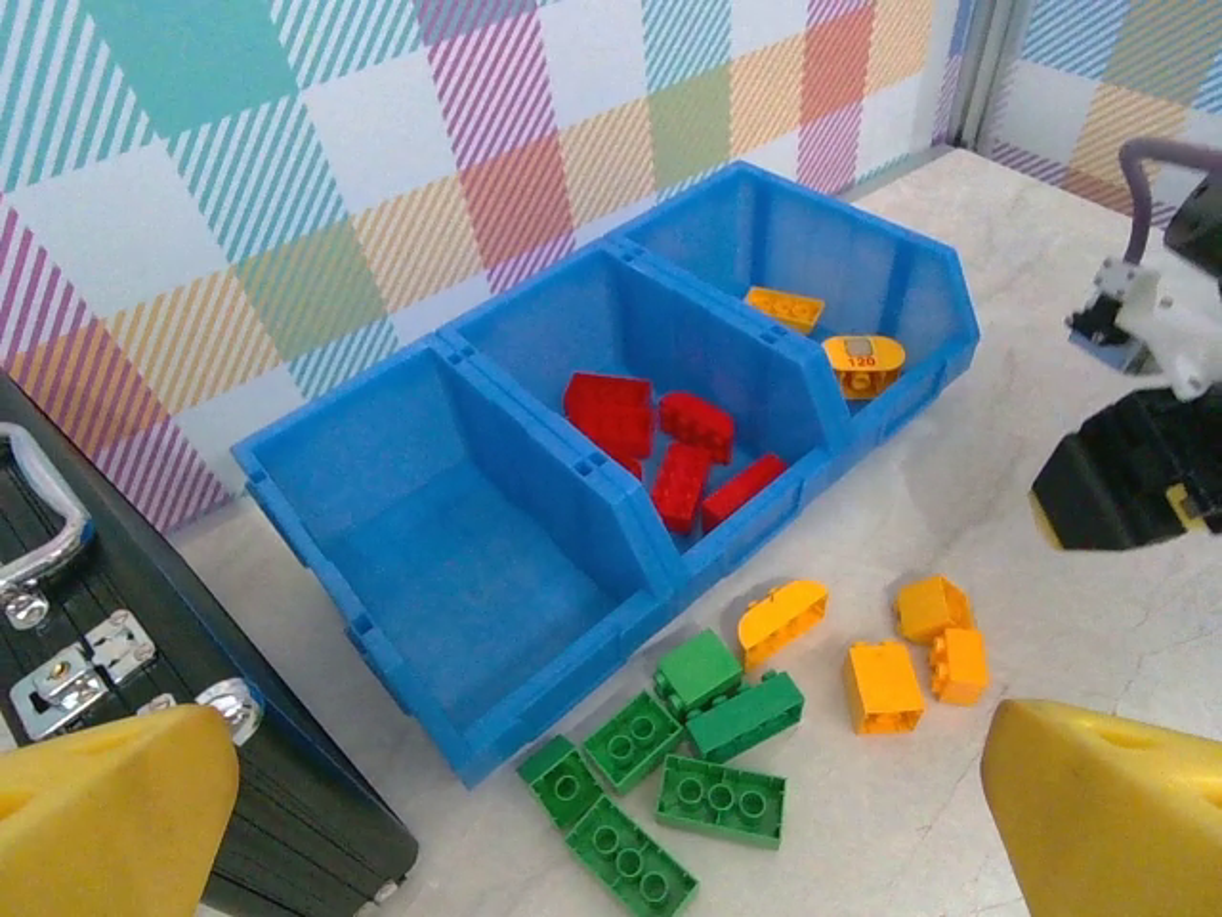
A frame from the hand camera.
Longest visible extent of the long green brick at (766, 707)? approximately 6.2 centimeters
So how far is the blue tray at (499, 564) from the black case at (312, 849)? approximately 23.7 centimeters
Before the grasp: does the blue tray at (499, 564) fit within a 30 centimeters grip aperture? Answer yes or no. yes
